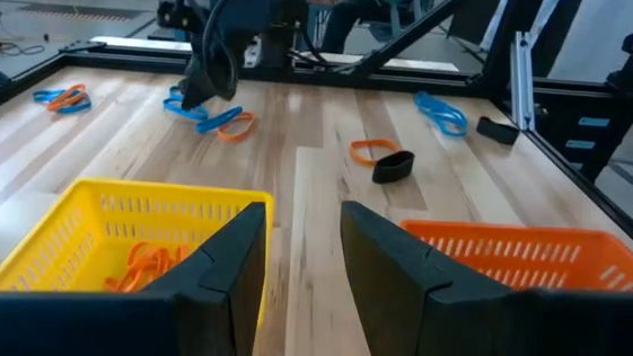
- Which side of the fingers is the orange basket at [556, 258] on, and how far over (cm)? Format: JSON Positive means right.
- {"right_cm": 19.5}
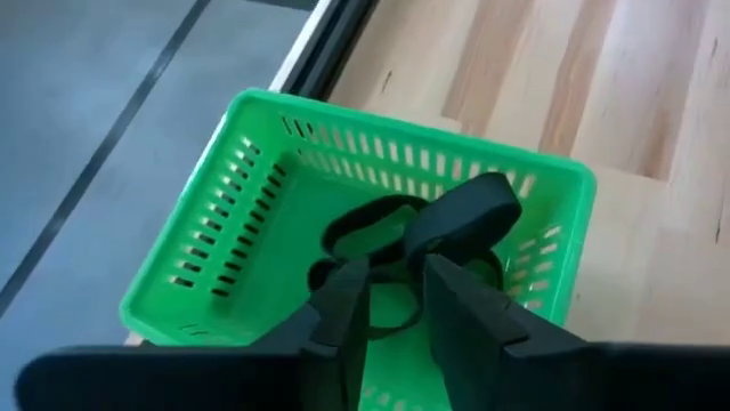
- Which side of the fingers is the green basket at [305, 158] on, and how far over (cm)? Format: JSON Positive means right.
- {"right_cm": -4.4}
